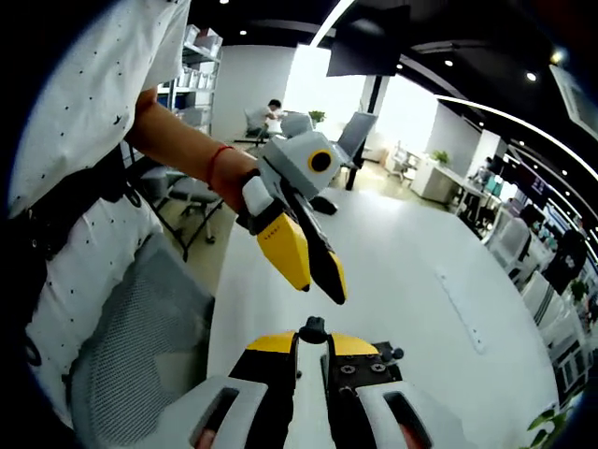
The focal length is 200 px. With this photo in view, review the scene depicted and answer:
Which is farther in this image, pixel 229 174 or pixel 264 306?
pixel 264 306

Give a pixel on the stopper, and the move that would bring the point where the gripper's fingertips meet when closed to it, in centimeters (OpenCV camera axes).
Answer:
[313, 327], offset (-0.1, -0.8, -1.2)

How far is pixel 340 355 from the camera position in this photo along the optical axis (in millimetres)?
81

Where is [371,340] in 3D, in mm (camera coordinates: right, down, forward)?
(115, 183, 319)

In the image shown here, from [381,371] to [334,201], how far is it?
0.68 metres

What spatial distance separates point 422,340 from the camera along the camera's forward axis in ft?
1.06

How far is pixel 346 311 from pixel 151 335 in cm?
33.1

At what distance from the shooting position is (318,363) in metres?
0.27

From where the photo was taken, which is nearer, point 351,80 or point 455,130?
point 351,80

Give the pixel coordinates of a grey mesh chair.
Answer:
(141,355)

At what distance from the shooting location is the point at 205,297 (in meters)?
0.30

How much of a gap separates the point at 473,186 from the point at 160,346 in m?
4.62

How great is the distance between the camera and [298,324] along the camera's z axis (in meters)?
0.32

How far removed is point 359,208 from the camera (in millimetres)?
715

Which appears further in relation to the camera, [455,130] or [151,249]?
[455,130]

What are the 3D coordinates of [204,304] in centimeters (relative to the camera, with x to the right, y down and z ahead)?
(-18.0, 11.2, 29.7)

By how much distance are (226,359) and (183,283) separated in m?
0.13

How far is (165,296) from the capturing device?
218mm

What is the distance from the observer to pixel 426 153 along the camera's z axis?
13.104 feet
